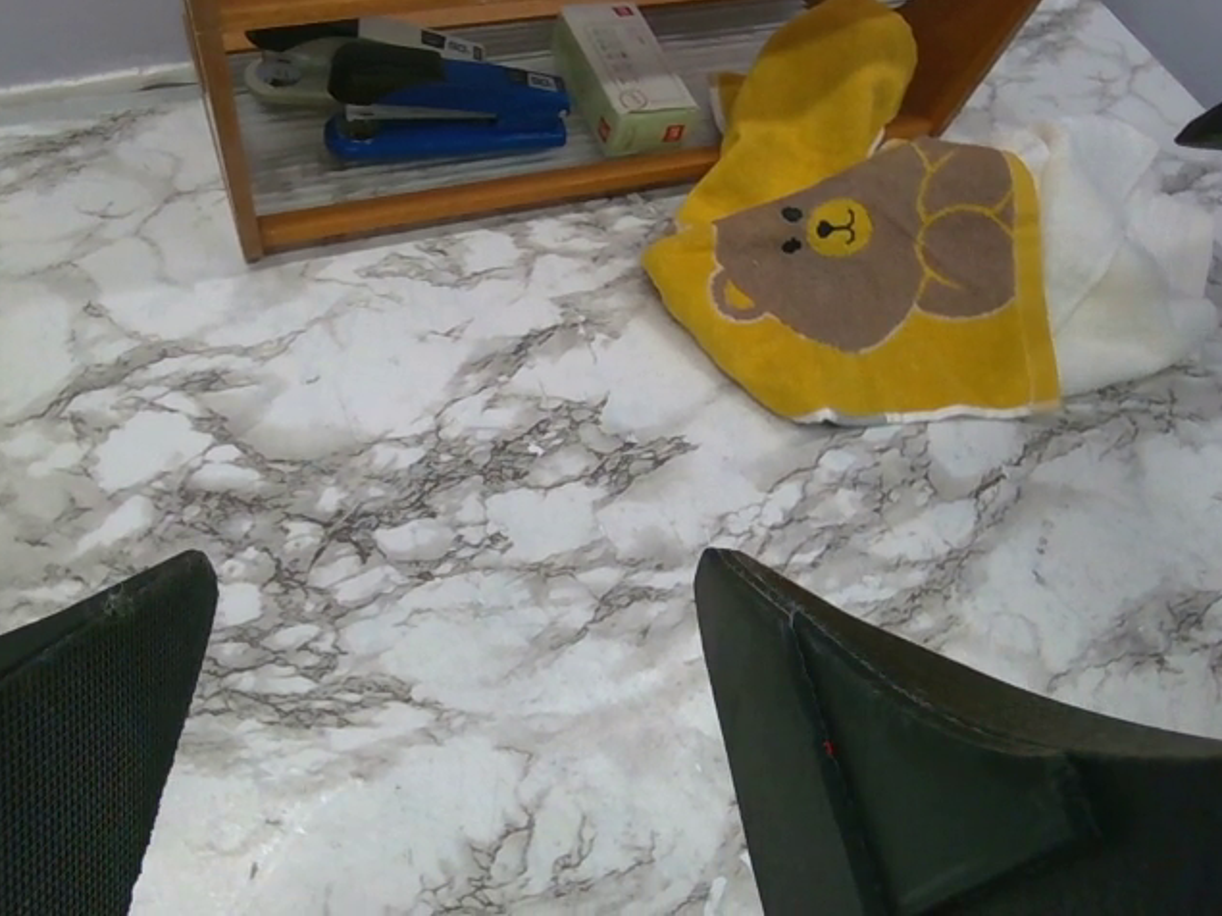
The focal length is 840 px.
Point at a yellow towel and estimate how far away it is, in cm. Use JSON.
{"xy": [845, 270], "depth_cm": 49.8}
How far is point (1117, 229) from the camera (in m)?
0.516
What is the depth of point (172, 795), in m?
0.356
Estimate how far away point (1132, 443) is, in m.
0.505
